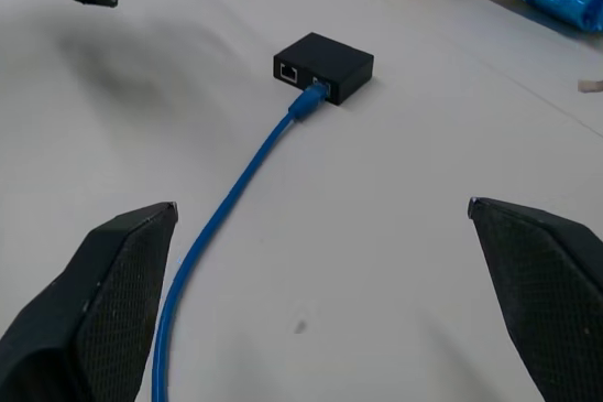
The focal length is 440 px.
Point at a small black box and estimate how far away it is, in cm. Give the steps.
Position in the image: (316, 60)
Edges: (282, 52), (363, 83)
Apparent size = sqrt((363 - 282)**2 + (83 - 52)**2) = 87 px
Actual size ~ 6.0 cm
Depth = focal length * actual size / apparent size = 440 * 6.0 / 87 = 30.3 cm
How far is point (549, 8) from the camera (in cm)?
36.6
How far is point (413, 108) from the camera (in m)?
0.288
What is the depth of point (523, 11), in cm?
40.1
